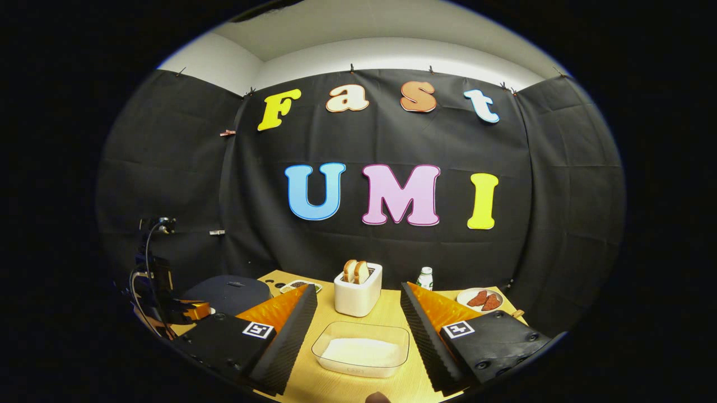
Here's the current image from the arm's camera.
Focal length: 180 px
Relative to the camera, the surface at <447, 159> sits at a depth of 773 millimeters.
The estimated depth of the surface at <329, 134> from the camera is 849 millimeters.
In this image, the depth of the surface at <487, 112> is roughly 730 millimeters.
Of the pair the surface at <476, 222> and the surface at <258, 254>, the one farther out is the surface at <258, 254>.
The depth of the surface at <437, 232> is 774 millimeters.
The camera sees the surface at <380, 261> at a depth of 816 millimeters.
The straight-line distance between the surface at <476, 222> and the surface at <487, 112> is 760 millimeters.
The surface at <380, 261> and the surface at <329, 134> are 762 millimeters apart.
